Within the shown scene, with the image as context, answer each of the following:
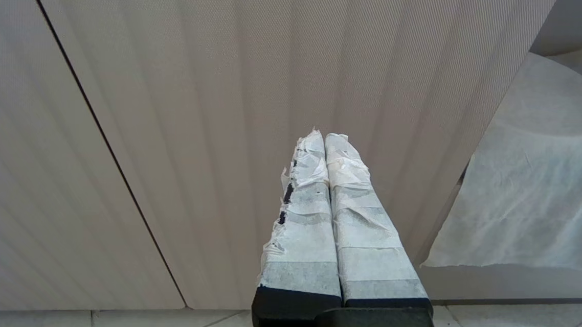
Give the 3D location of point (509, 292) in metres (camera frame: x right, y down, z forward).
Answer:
(0.452, 0.266, 0.667)

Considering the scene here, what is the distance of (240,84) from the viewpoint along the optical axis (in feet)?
0.976

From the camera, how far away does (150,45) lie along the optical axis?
26.8 cm

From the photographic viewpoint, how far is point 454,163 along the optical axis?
384 mm

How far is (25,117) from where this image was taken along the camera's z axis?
12.25 inches

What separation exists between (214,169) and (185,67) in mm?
123

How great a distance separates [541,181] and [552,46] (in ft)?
1.277

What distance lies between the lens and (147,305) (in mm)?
651

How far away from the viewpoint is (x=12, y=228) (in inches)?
17.46

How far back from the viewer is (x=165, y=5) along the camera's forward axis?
0.248m

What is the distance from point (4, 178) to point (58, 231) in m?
0.113

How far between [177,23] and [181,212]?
24.0 cm

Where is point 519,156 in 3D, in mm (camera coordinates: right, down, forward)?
(293, -9, 415)

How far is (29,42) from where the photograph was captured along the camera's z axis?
261 mm

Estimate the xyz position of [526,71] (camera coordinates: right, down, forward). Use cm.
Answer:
(38.2, -15.0, 52.6)

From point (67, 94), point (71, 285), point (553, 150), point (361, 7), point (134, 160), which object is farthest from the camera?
point (71, 285)

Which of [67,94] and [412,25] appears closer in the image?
[412,25]

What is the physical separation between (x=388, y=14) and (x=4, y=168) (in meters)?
0.415

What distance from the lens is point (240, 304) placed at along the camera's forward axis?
2.060 ft

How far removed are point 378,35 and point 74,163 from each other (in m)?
0.331

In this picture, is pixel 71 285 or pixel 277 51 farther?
pixel 71 285

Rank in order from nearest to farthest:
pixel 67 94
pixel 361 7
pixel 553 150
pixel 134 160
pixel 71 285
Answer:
pixel 361 7 → pixel 67 94 → pixel 134 160 → pixel 553 150 → pixel 71 285

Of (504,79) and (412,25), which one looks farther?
(504,79)
